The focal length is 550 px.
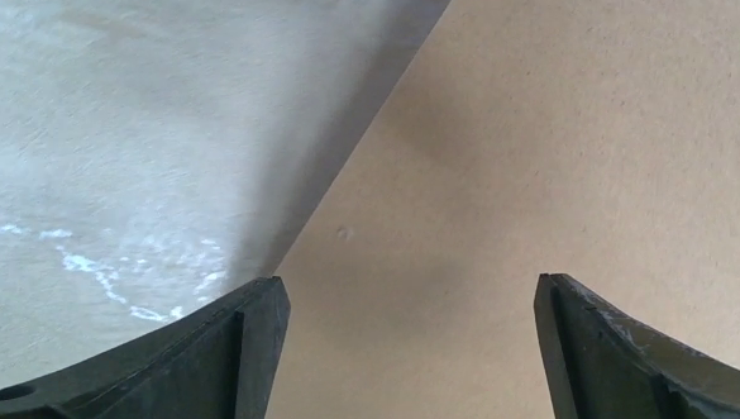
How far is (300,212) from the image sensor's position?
0.749ft

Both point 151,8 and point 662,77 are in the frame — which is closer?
point 151,8

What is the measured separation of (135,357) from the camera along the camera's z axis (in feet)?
0.306

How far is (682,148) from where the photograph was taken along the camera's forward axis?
205mm

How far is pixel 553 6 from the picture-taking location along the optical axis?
19.8cm

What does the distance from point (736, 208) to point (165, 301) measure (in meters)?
0.233

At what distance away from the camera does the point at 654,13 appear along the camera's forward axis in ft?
0.639

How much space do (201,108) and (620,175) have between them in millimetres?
161

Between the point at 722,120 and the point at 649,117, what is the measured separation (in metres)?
0.031

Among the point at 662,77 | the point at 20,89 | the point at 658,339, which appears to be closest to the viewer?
the point at 658,339

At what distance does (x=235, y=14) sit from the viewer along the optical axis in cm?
19.0

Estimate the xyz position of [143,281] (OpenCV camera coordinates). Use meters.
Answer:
(-0.082, 0.026, 0.212)

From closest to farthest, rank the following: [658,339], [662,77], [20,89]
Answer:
[658,339] < [20,89] < [662,77]

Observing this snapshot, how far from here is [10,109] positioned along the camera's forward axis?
0.576 ft

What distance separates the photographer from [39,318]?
7.96 inches

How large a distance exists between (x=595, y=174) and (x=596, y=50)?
1.92 inches

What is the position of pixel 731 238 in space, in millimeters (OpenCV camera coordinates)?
(153, 13, 211)

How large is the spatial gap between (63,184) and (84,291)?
0.040 metres

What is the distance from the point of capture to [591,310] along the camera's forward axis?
0.108 m

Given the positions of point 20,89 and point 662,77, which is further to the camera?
point 662,77

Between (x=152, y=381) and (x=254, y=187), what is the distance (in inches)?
5.33

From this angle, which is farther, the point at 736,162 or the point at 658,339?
the point at 736,162

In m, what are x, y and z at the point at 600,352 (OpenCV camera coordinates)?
(0.044, 0.027, 0.099)
